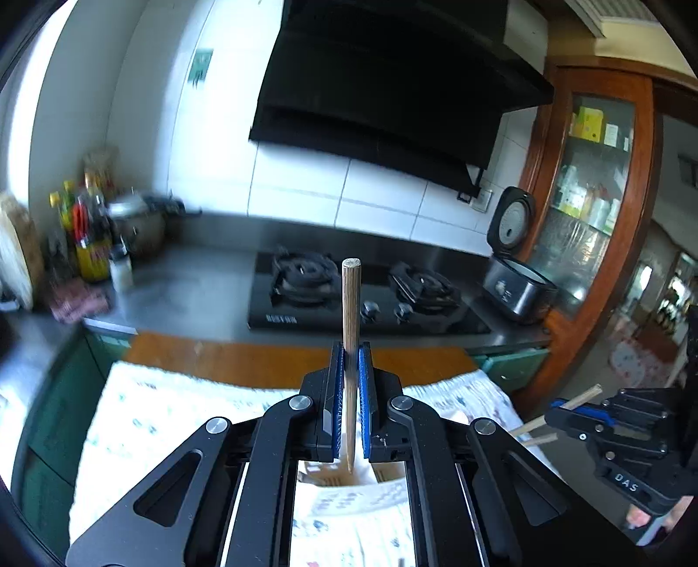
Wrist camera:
the spot at pixel (282, 85) depth ... 63.5 centimetres
measured depth of the spot at pixel (382, 455) ... 6.4 centimetres
the spot at pixel (367, 98) depth estimate ... 71.3 centimetres
farther from lens, the spot at pixel (402, 173) or the spot at pixel (517, 361) ... the spot at pixel (402, 173)
